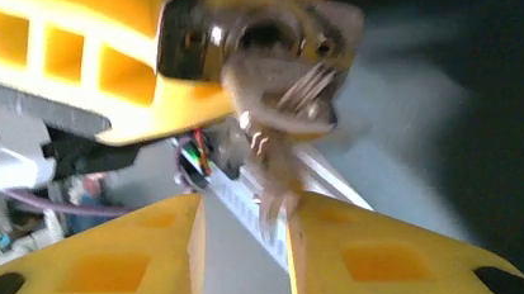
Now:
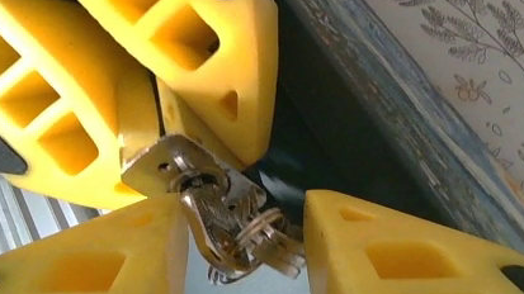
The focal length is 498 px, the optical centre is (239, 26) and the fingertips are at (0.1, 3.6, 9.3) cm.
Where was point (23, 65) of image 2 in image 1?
[36, 25]
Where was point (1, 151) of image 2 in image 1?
[79, 117]
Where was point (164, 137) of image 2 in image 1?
[164, 12]
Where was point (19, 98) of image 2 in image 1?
[64, 60]
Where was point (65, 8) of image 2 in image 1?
out of view
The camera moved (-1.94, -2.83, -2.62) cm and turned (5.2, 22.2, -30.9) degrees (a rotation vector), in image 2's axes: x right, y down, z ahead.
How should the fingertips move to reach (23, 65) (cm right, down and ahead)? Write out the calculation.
Same point in image 1: (36, 25)
Lens distortion: small
With the camera's turn undone = (36, 25) rotated by (-5.2, -22.2, 30.9) degrees = (-206, -119)
Disparity in x = -206 - 23 = -229 px
Pixels from centre = -206 - 239 = -445 px
Depth = (focal length · move right - pixels from centre · move ahead) / disparity = (498 · (-1.94) - (-445) · (-2.62)) / (-229) = (-966.12 - 1165.9) / (-229) = -2132.02 / (-229) = 9.3 cm
Right of the camera = (x - centre x) · depth / focal length = (23 - 239) · 9.3 / 498 = -4.0 cm
Down from the camera = (y - centre y) · depth / focal length = (65 - 26) · 9.3 / 498 = 0.7 cm
From the fingertips = (right, down, depth) - fingertips = (-4.0, 0.7, 9.3) - (0.1, 3.6, 9.3) = (-4.1, -2.9, 0.0) cm
If I closed now, would that point be between the fingertips? no
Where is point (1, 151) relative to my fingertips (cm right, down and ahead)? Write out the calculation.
Same point in image 1: (79, 117)
Lens distortion: small
With the camera's turn undone = (79, 117) rotated by (-5.2, -22.2, 30.9) degrees = (-222, 9)
Disparity in x = -222 - 1 = -223 px
Pixels from centre = -222 - 239 = -461 px
Depth = (focal length · move right - pixels from centre · move ahead) / disparity = (498 · (-1.94) - (-461) · (-2.62)) / (-223) = (-966.12 - 1207.82) / (-223) = -2173.94 / (-223) = 9.7 cm
Right of the camera = (x - centre x) · depth / focal length = (1 - 239) · 9.7 / 498 = -4.6 cm
Down from the camera = (y - centre y) · depth / focal length = (151 - 26) · 9.7 / 498 = 2.4 cm
From the fingertips = (right, down, depth) - fingertips = (-4.6, 2.4, 9.7) - (0.1, 3.6, 9.3) = (-4.7, -1.2, 0.4) cm
If I closed now, would that point be between the fingertips? maybe
